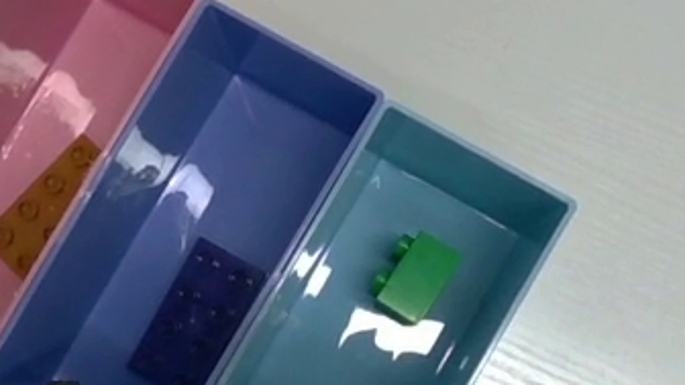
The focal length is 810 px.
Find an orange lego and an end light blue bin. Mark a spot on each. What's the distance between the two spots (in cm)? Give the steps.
Orange lego: pixel (21, 233), depth ≈ 34.5 cm
End light blue bin: pixel (343, 379), depth ≈ 33.5 cm
Difference across the image ≈ 15.1 cm
Depth difference = 34.5 - 33.5 = 1.0 cm
Straight-line distance = sqrt(difference across the image^2 + depth difference^2) = sqrt(15.1^2 + 1.0^2) = 15.1 cm
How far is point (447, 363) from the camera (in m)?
0.328
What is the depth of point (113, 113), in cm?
35.4
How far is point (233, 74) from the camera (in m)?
0.347
